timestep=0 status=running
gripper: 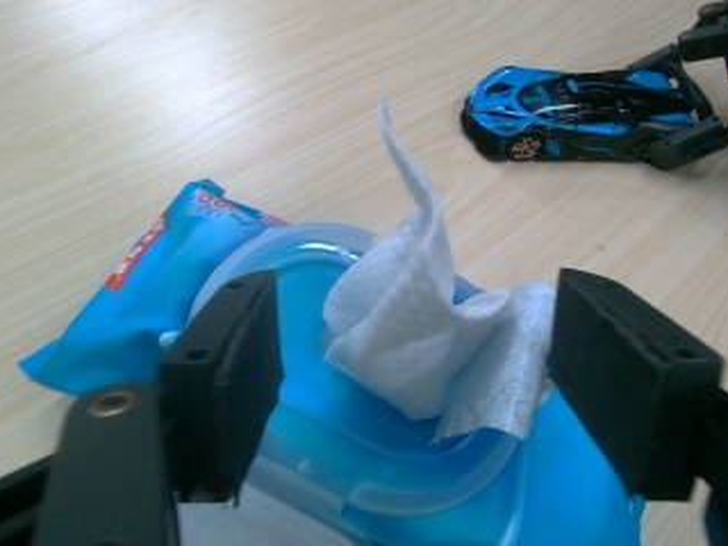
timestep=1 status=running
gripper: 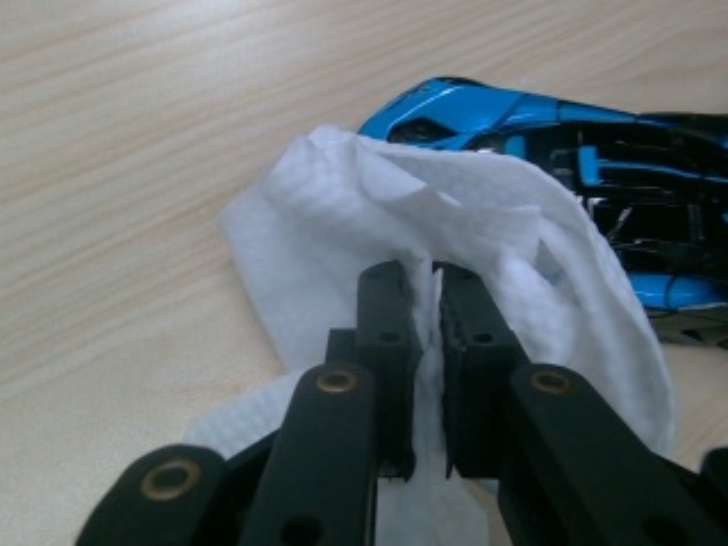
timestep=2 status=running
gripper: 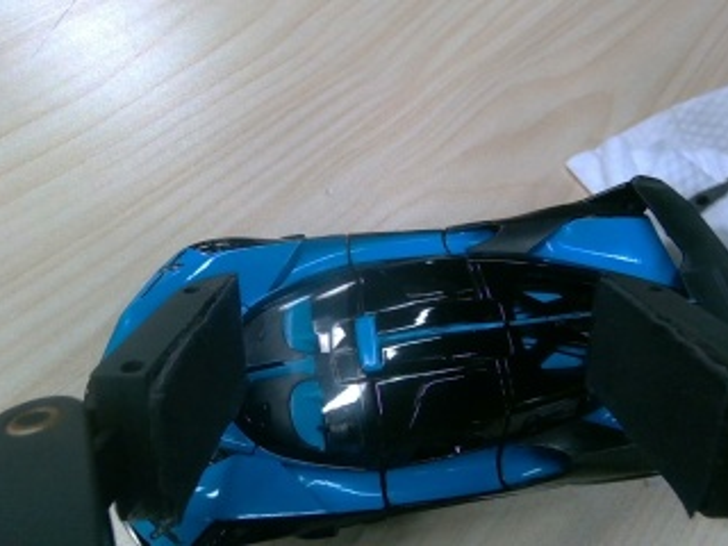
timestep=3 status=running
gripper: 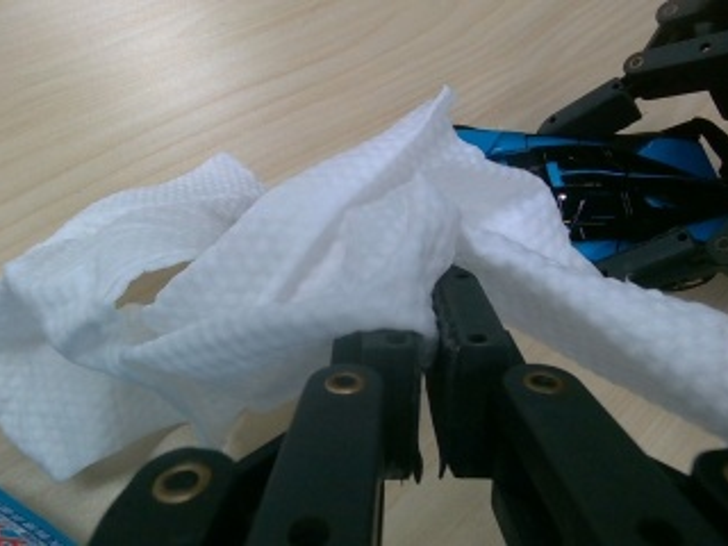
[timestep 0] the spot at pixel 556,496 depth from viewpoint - 5.3 inches.
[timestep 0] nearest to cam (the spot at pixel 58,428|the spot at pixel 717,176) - The spot at pixel 58,428.
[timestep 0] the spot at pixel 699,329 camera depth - 9.9 inches.
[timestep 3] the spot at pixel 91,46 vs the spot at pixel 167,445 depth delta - 3.3 inches.
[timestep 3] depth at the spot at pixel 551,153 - 7.7 inches.
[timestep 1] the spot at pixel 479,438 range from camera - 3.0 inches.
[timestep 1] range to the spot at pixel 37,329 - 5.0 inches.
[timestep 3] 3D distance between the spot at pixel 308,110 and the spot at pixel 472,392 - 7.4 inches.
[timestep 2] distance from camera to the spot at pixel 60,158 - 6.1 inches.
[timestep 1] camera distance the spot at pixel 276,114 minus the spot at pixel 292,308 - 1.8 inches.
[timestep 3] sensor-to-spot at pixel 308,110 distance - 9.2 inches.
